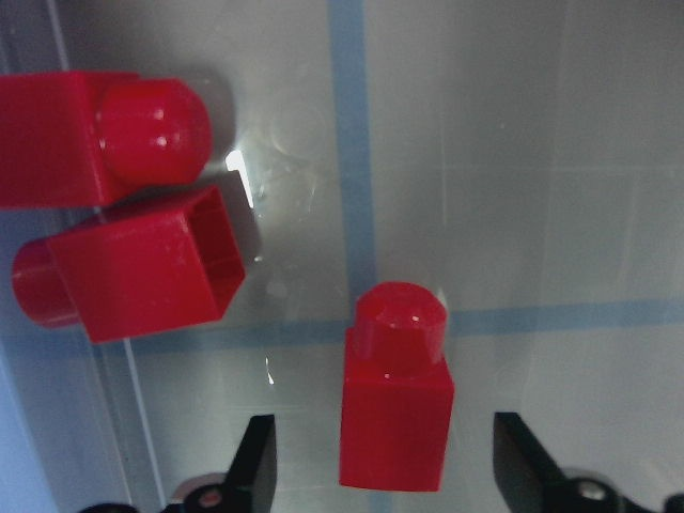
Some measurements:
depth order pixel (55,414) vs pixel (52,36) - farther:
Pixel (55,414).
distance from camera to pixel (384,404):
0.137 m.
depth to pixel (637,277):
0.167 m.
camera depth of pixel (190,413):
0.184 m.
